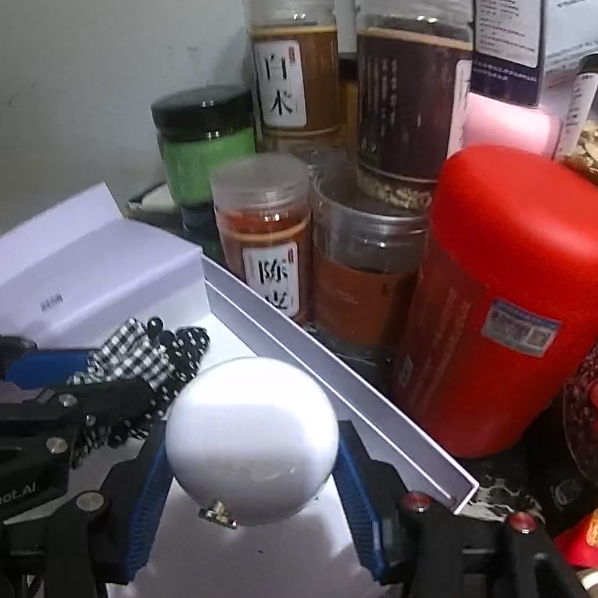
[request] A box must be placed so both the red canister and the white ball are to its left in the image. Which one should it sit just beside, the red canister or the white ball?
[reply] the red canister
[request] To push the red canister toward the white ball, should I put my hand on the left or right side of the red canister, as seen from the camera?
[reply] right
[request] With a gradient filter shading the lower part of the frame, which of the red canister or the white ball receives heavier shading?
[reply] the white ball
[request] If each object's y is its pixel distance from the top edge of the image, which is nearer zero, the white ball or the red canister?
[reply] the red canister
